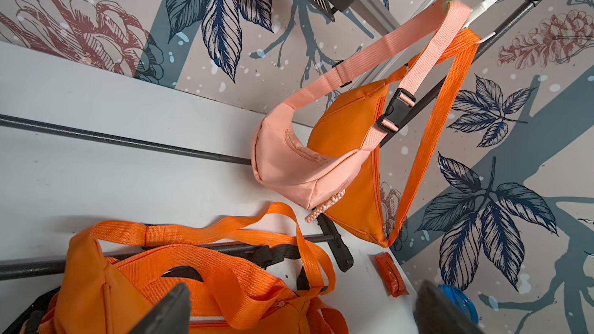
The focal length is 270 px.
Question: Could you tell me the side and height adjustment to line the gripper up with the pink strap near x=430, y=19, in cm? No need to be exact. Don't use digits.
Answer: right by eighteen centimetres and up by seven centimetres

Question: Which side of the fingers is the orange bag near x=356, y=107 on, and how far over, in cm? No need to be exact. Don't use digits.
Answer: right by ten centimetres

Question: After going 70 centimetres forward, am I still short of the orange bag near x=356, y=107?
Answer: nope

